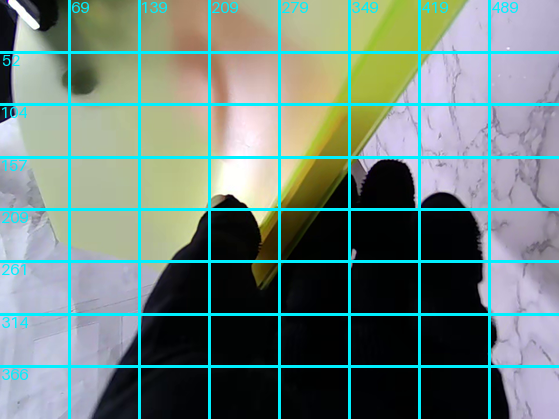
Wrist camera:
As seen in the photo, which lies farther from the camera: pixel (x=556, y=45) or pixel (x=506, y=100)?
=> pixel (x=506, y=100)
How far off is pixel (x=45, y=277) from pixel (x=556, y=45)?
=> 85.5 centimeters
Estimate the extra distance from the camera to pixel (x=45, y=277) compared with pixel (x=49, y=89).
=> 50.1 centimeters
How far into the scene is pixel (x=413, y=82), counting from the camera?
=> 35.1 centimeters
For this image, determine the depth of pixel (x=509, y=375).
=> 31.5 centimeters
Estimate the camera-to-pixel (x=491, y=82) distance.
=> 23.9 centimeters
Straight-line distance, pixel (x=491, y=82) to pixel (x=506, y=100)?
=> 2.0 centimeters
